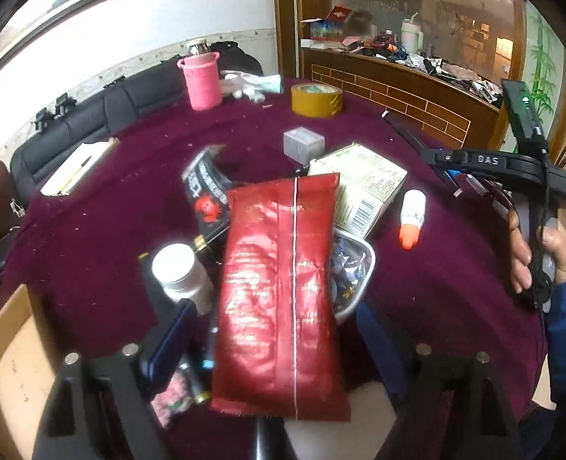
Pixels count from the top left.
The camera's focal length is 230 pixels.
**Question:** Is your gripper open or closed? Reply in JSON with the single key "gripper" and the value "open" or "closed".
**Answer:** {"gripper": "open"}

**Question:** Would you say the red foil pouch at x=278, y=285 lies more than 9 cm from where the camera is?
**Answer:** yes

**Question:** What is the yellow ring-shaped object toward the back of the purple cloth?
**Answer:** A roll of tape

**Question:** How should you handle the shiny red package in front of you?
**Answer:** Grip it gently by its sides so you don't crush or tear it.

**Question:** How far does the worktop at x=91, y=247 sit from the spot at x=368, y=187? In centimetres, please. Reply in plain English.
**Answer:** The direct distance between the spot at x=368, y=187 and the worktop at x=91, y=247 works out to 31.8 cm.

**Question:** What depth does the camera see the spot at x=181, y=266 at? In centimetres, please. Reply in plain English.
**Answer:** The distance between the lens and the spot at x=181, y=266 is 13.2 cm.

**Question:** camera to the surface at x=132, y=279 distance pls
In centimetres, please. Reply in plain English.
**Answer:** The surface at x=132, y=279 appears at a camera distance of 18.7 cm.

